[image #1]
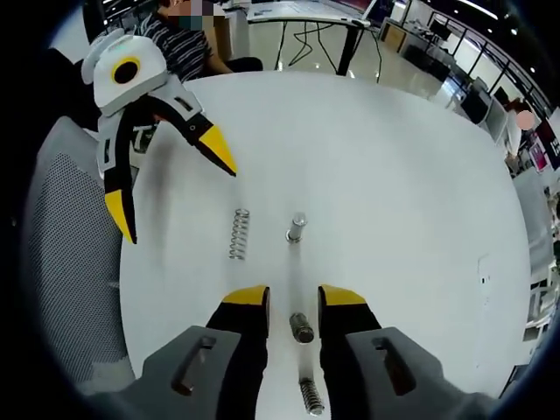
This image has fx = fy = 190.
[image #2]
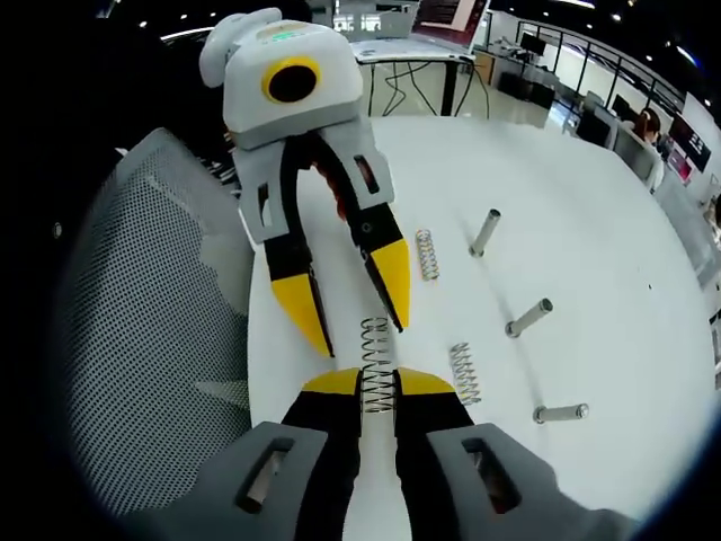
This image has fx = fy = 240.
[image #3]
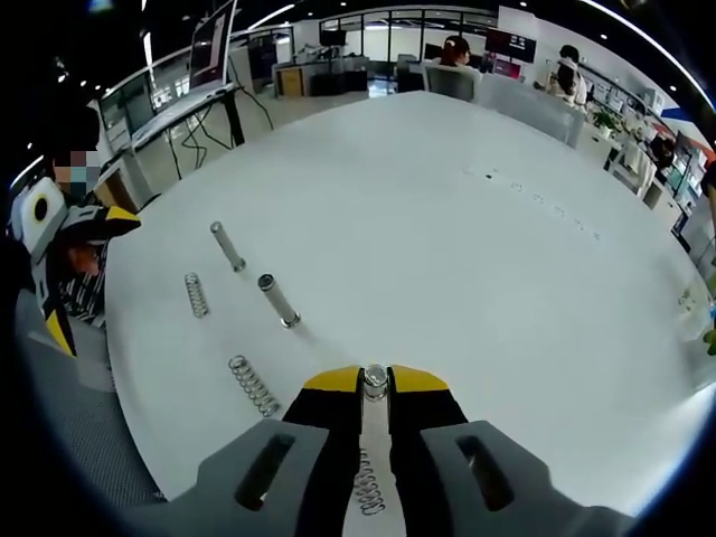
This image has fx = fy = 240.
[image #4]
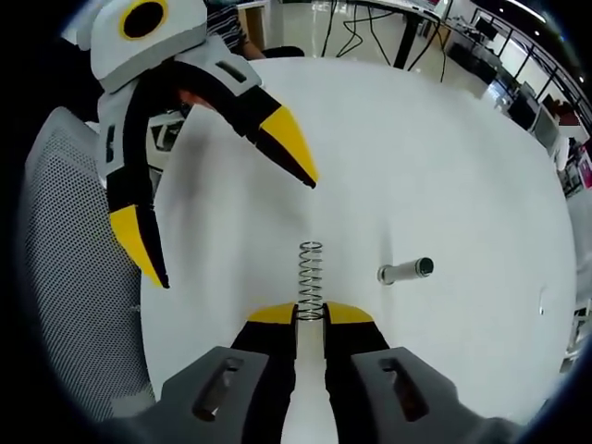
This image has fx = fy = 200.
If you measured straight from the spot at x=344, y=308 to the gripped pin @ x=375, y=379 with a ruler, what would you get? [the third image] around 0.090 m
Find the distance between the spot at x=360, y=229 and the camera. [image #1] around 0.203 m
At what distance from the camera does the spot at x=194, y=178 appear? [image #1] around 0.217 m
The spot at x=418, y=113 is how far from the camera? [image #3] around 0.557 m
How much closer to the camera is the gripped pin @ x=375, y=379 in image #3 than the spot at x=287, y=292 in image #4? 0.032 m
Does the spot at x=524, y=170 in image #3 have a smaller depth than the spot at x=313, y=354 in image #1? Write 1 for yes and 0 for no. 0
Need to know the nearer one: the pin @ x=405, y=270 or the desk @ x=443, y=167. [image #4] the pin
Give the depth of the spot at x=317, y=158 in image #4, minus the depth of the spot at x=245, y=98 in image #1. -0.104 m
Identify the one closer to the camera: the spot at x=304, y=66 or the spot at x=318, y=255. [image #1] the spot at x=318, y=255
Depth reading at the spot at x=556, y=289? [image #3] around 0.196 m
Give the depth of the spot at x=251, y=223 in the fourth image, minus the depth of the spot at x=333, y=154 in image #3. -0.215 m
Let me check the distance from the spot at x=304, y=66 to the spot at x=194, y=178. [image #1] around 2.092 m
